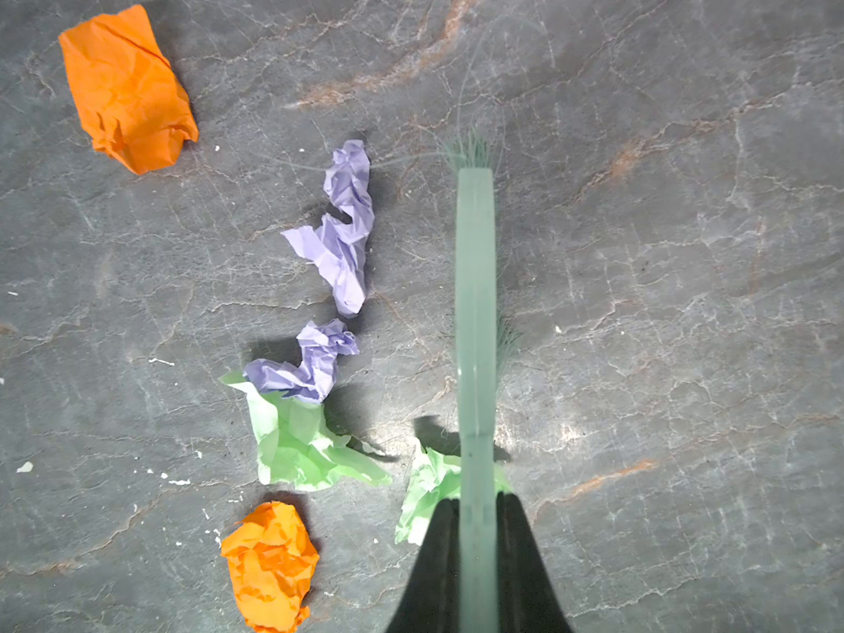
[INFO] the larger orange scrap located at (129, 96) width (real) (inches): 2
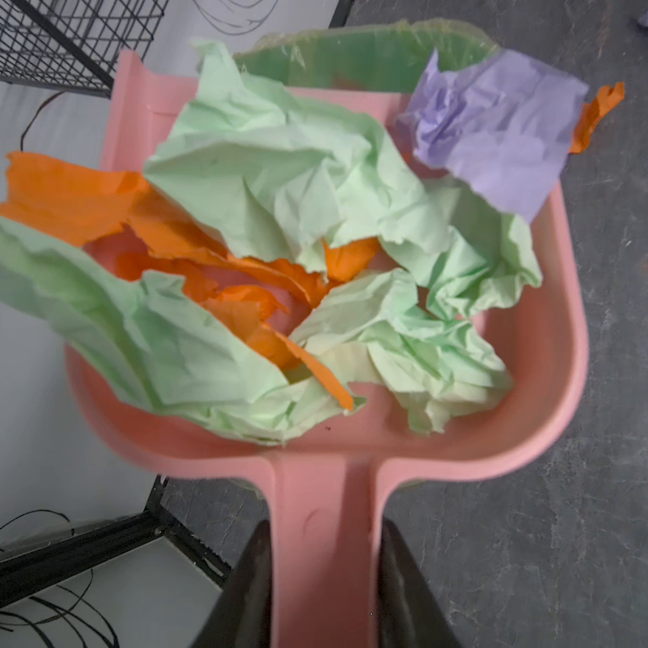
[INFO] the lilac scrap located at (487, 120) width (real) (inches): 2
